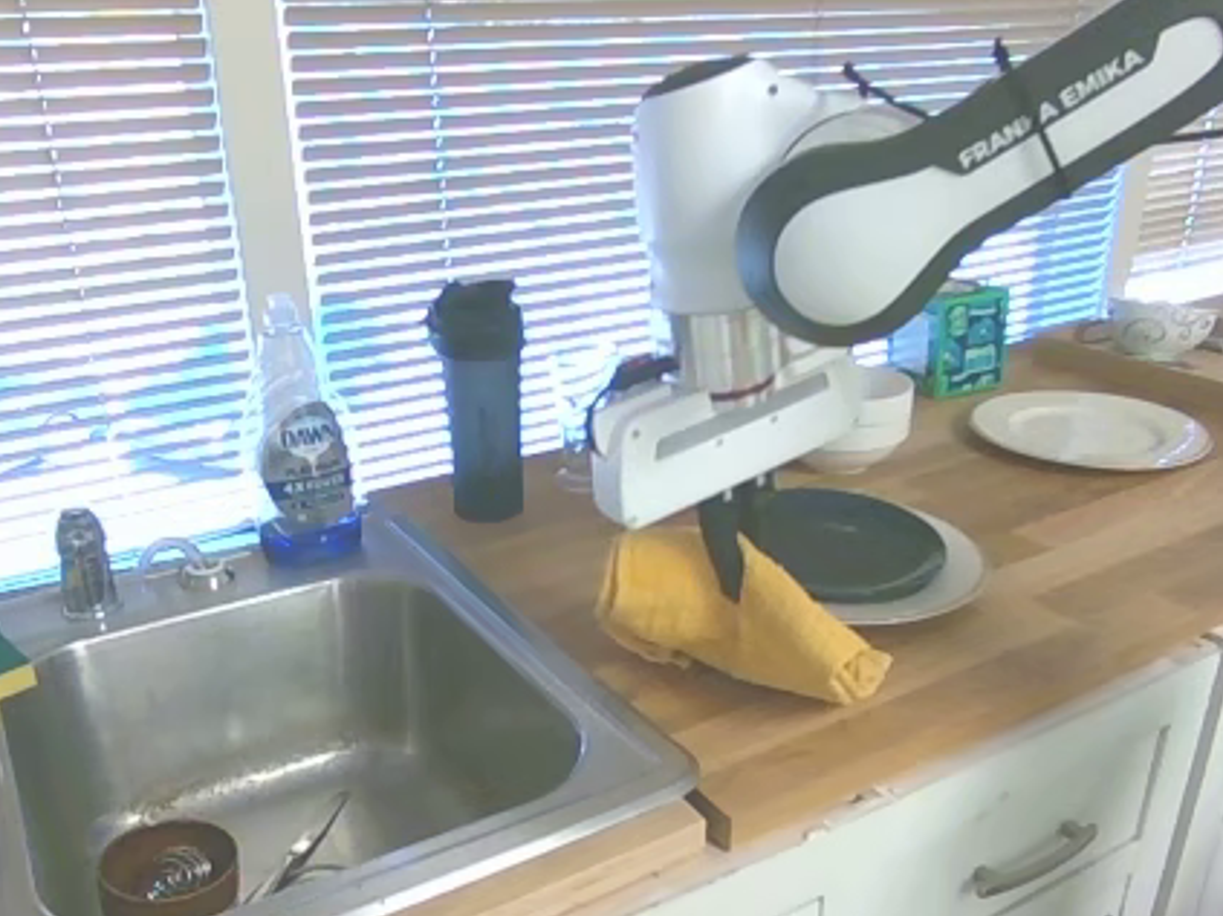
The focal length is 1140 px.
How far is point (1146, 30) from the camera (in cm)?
48.8
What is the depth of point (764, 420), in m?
0.74
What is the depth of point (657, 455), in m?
0.71
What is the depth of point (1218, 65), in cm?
48.9
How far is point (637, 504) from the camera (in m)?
0.71
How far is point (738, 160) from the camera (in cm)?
63.1
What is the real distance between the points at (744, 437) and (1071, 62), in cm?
29.6
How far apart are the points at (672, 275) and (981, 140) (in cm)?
20.1
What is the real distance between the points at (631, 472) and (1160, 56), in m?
0.34
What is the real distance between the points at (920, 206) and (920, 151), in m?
0.02
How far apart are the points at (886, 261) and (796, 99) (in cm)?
13.9
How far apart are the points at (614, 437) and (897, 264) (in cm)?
20.9
